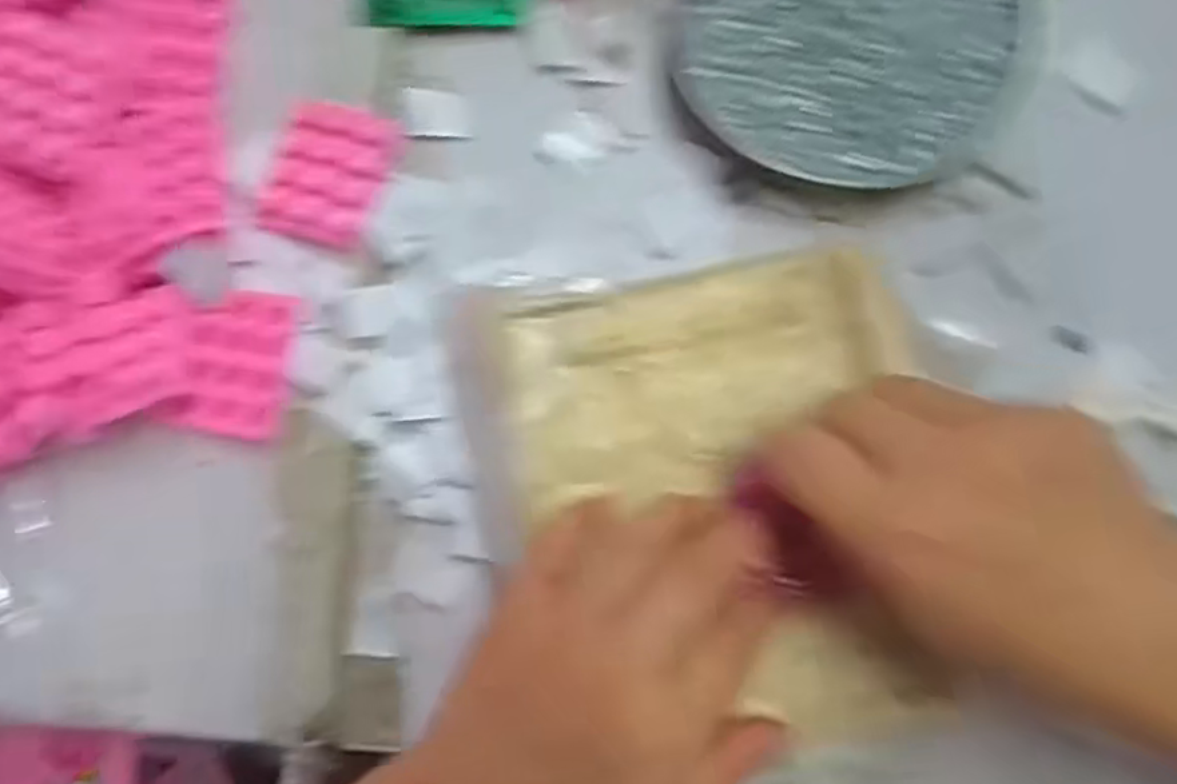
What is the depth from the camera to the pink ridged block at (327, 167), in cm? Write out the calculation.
Edges: (354, 106), (300, 242)
Actual span across the line of sight ≈ 6.1 cm
Span in the image = sqrt((354 - 300)^2 + (242 - 106)^2) = 146 px
Focal length ≈ 860 px
Depth = focal length * actual span / span in the image = 860 * 6.1 / 146 = 35.9 cm
